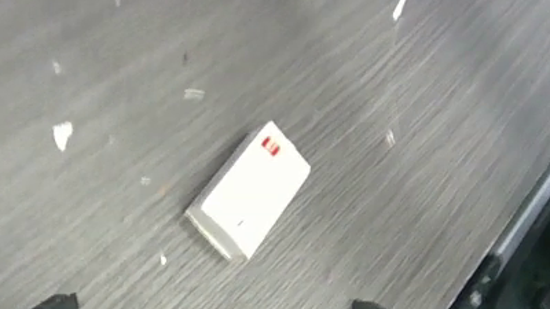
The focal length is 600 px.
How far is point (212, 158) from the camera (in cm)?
26.5
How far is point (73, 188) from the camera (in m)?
0.229
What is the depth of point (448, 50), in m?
0.372
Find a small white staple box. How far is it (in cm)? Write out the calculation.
Pixel: (237, 209)
Endpoints: (221, 167), (280, 215)
Size in the image = √((280 − 221)² + (215 − 167)²) = 76 px
Physical size ≈ 3.4 cm
Distance from the camera = focal length × physical size ÷ size in the image = 600 × 3.4 ÷ 76 = 26.8 cm
